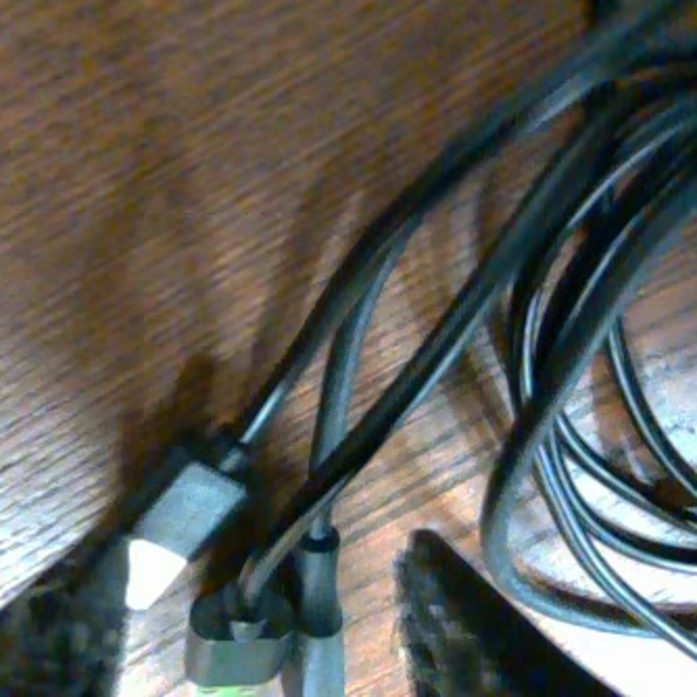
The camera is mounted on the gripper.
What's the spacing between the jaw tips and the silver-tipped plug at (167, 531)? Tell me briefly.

Approximately 16 millimetres.

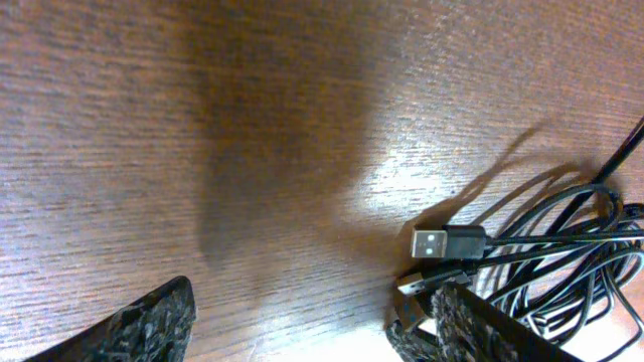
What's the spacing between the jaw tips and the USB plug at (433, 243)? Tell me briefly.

Approximately 65 millimetres.

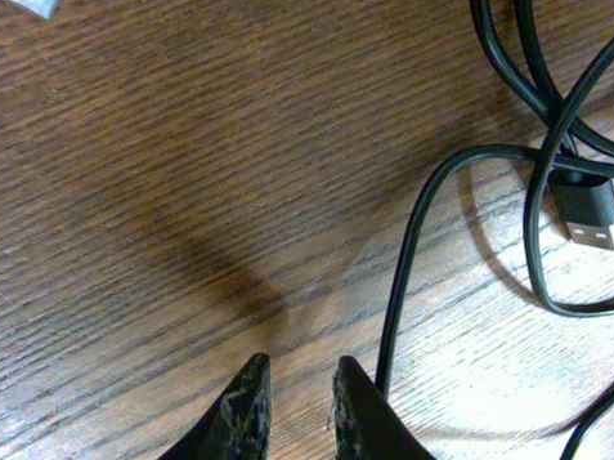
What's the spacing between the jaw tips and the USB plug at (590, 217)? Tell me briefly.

Approximately 91 millimetres.

